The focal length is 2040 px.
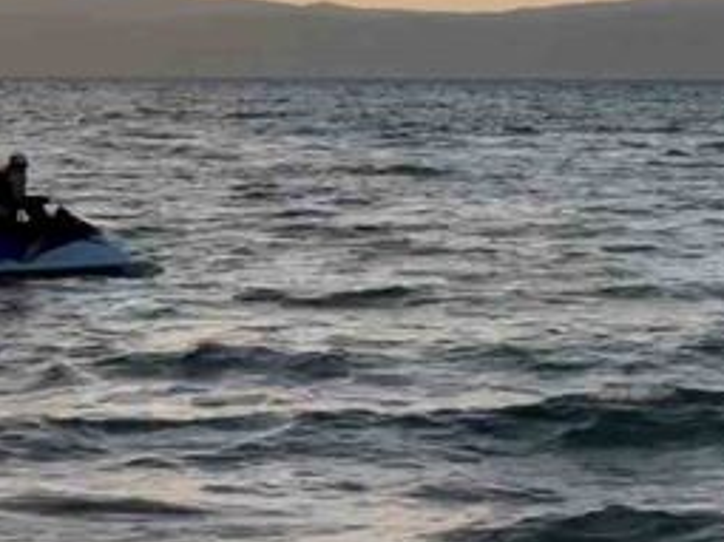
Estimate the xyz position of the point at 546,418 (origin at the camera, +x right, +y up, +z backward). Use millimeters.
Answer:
(1442, -1152, -15990)

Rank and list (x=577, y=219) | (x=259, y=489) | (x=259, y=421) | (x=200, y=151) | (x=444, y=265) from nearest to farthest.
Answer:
(x=259, y=489) < (x=259, y=421) < (x=444, y=265) < (x=577, y=219) < (x=200, y=151)

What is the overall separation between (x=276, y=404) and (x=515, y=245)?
650 inches

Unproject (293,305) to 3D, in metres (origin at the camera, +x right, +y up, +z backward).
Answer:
(-0.82, -0.41, -24.49)

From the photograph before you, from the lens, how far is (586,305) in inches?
960

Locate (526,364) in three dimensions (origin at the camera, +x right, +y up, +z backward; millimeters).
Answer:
(1542, -876, -19146)

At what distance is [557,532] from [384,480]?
184 cm

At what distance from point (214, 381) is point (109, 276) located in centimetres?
938

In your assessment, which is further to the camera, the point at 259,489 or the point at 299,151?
the point at 299,151

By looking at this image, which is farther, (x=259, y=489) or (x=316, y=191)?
(x=316, y=191)

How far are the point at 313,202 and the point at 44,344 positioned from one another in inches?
948

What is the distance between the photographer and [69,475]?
13.9 metres

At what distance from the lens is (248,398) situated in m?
17.3

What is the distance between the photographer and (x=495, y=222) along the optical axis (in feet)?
126

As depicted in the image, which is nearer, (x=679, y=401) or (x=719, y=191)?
(x=679, y=401)

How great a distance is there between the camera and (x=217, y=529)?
1222 cm

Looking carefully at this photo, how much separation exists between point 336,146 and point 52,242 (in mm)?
52825

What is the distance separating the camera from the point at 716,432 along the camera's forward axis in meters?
15.5

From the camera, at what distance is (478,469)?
14.1 metres

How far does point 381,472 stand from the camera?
14.0 meters

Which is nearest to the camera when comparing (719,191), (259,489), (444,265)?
(259,489)

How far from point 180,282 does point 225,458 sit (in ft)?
42.2

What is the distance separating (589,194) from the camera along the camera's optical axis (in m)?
48.0
